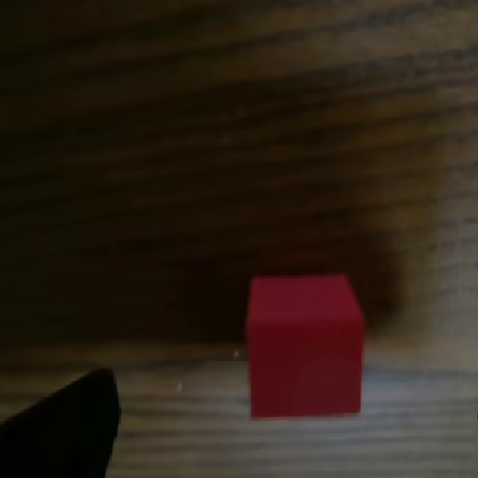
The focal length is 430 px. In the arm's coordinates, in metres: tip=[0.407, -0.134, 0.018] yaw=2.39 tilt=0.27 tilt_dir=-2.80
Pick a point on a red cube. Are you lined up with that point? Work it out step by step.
Red cube: pixel (303, 347)
Where the gripper would land: (294, 399)
Error right in the picture ~ 0.002 m
Error up in the picture ~ 0.013 m
Picture right, in the arm's axes = (cos(yaw), sin(yaw)) = (cos(2.39), sin(2.39)) = (-0.731, 0.683)
Picture up, in the arm's axes = (-sin(yaw), cos(yaw)) = (-0.683, -0.731)
Move = error right * picture right + error up * picture up = 0.002 * (-0.731, 0.683) + 0.013 * (-0.683, -0.731) = (-0.010, -0.008) m
Target = tip + move = (0.407, -0.134) + (-0.010, -0.008) = (0.397, -0.142) m
Length of the move = sqrt((-0.010)**2 + (-0.008)**2) = 0.013 m
Lined up (within 0.02 m)? 0.013 < 0.02, so yes
